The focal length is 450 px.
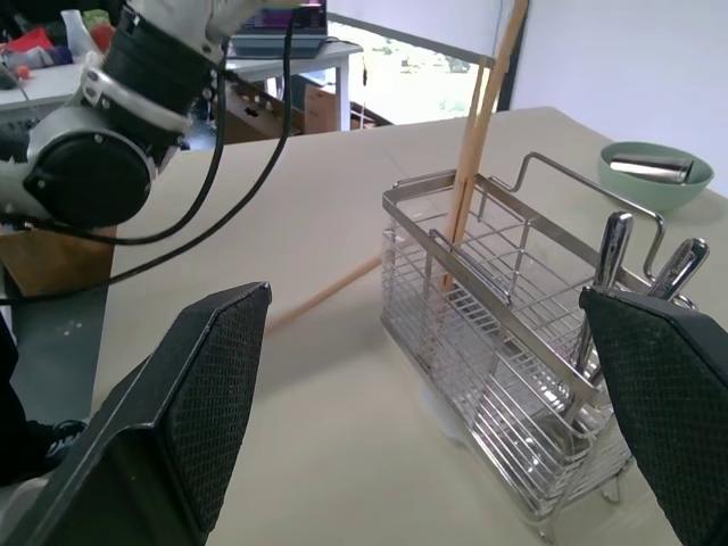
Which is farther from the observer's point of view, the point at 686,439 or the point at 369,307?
the point at 369,307

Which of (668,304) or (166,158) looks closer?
(668,304)

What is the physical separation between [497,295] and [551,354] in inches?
1.75

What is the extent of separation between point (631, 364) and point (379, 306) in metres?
0.347

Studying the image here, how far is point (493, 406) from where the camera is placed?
290mm

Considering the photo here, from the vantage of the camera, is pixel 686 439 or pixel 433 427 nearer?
pixel 686 439

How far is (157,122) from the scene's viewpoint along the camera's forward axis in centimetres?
27.5

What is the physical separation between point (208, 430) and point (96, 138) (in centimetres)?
24.8

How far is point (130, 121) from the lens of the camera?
269mm

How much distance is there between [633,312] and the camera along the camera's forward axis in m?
0.083

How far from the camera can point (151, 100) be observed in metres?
0.271

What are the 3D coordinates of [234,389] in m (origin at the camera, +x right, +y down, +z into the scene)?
(-0.022, 0.021, 0.079)

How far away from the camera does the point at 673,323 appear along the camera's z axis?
73 millimetres

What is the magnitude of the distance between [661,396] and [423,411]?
278mm

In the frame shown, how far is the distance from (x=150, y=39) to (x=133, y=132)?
0.055m

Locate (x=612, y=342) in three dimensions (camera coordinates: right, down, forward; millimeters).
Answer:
(52, 14, 90)

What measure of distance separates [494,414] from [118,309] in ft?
1.124

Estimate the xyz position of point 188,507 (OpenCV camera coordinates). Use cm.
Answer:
(-2.4, 3.4, 6.3)

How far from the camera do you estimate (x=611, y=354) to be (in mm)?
91

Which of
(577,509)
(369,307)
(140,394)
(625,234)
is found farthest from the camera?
(369,307)

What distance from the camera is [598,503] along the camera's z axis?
0.283 metres

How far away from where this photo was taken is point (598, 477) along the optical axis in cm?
27.6

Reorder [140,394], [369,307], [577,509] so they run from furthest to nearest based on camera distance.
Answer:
[369,307] → [577,509] → [140,394]
